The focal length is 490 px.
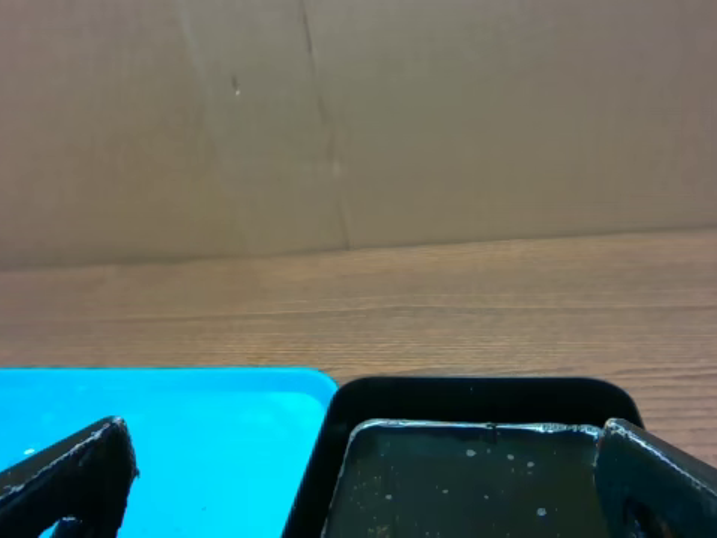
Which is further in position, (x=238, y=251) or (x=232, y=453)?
(x=238, y=251)

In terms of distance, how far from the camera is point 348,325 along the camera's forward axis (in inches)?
19.25

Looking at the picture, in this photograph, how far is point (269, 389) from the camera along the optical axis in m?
0.405

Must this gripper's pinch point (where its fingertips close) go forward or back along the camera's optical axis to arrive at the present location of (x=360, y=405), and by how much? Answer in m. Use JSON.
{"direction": "forward", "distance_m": 0.246}

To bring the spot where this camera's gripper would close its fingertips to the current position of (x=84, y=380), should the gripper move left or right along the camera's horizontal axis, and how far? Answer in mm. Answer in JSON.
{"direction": "left", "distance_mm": 258}

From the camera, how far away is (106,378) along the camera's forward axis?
449 millimetres

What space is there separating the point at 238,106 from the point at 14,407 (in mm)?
397

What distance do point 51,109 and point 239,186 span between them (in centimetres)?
27.4

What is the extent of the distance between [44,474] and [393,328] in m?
0.408

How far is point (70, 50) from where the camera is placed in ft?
1.969

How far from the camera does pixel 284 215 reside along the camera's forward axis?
25.74 inches

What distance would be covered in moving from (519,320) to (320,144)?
0.317 metres

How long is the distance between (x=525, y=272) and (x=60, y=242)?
2.262ft

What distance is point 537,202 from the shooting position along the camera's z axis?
578 mm

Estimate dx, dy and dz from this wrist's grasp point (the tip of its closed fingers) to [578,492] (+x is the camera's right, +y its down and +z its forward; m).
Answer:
(0.125, 0.093, 0.179)

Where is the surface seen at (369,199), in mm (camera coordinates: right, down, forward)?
(15, -89, 619)

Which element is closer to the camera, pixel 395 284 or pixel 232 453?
pixel 232 453

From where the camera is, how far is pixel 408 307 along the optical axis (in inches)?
19.73

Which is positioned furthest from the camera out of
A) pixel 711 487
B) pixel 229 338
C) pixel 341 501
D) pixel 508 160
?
pixel 508 160

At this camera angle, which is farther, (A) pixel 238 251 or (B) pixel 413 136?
(A) pixel 238 251

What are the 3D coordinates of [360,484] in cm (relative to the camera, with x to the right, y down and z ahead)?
(0.2, 13.6, 30.4)

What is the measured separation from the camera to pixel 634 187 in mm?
547

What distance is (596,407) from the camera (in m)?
0.303

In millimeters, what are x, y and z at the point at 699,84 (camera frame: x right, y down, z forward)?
(349, -188, 487)

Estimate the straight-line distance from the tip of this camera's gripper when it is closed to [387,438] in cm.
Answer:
25.3

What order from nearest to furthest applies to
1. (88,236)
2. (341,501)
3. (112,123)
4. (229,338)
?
(341,501) < (229,338) < (112,123) < (88,236)

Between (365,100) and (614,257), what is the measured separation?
331 millimetres
